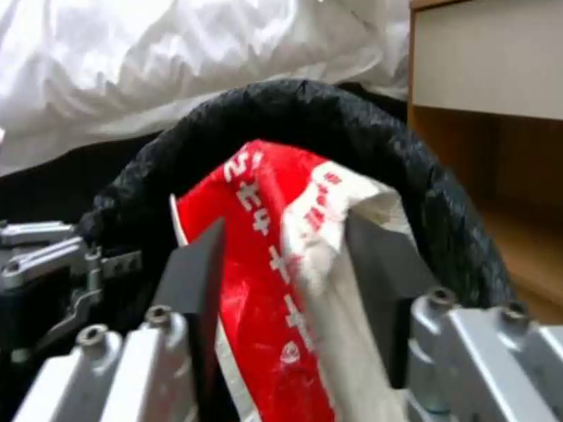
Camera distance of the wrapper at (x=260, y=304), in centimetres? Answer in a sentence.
From the viewpoint of this photo, the wrapper at (x=260, y=304) is 14 cm away.
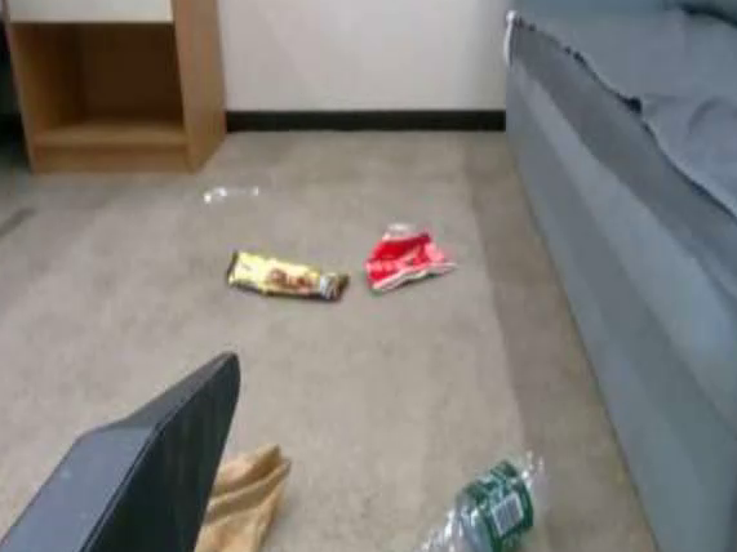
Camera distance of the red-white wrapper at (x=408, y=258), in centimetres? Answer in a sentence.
From the viewpoint of this photo, the red-white wrapper at (x=408, y=258) is 113 cm away.
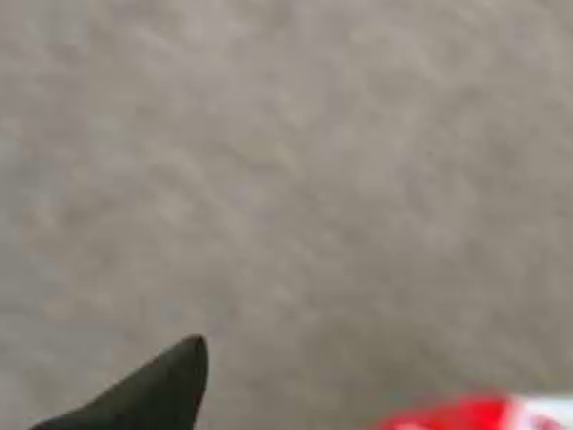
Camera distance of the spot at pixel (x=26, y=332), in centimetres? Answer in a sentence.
From the viewpoint of this photo, the spot at pixel (x=26, y=332) is 21 cm away.
